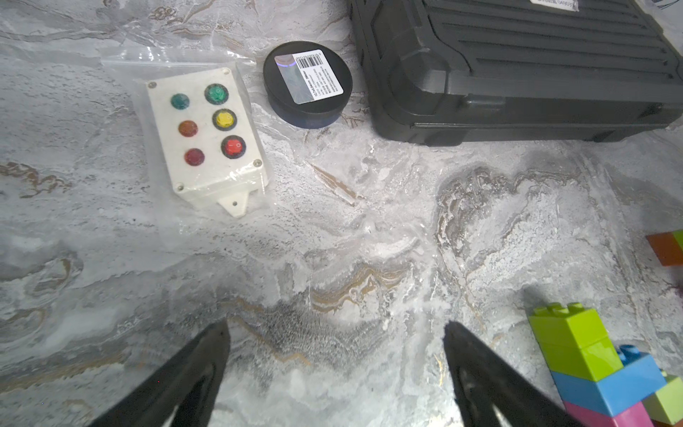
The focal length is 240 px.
Which direction, up or down in its own view, must the hand go to point right at the white button box at (x=205, y=133)?
Options: up | down
Answer: up
What left-right shift would put the TCP in line with the white button box at (x=205, y=133)?
Options: right 4 in | left 4 in
Answer: left 4 in
How far to go forward till I'm level with the white button box at (x=205, y=133)?
Options: 4 in | 7 in
Answer: 4 in
